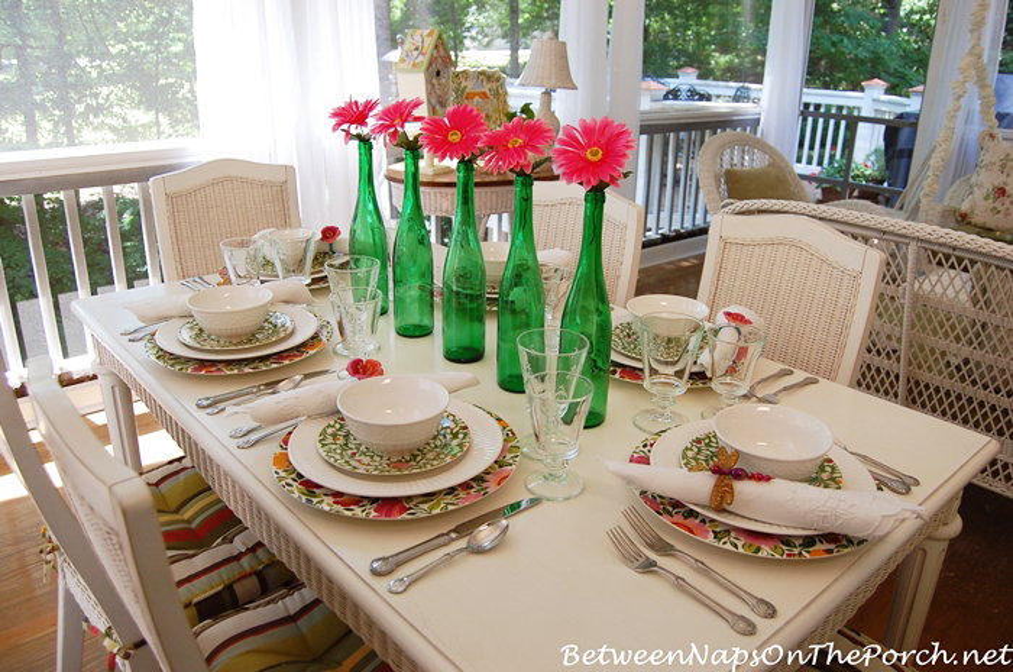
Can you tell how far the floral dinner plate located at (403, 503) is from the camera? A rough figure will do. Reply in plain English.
About 1.3 metres.
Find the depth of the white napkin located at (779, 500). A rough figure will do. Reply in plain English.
The depth is 1.2 metres.
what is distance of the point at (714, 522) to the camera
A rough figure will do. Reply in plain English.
The point at (714, 522) sits about 1.3 metres away.
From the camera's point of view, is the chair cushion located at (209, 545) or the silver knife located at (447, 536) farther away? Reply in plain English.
I think the chair cushion.
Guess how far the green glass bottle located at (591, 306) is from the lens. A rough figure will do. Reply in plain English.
It's 1.5 metres away.
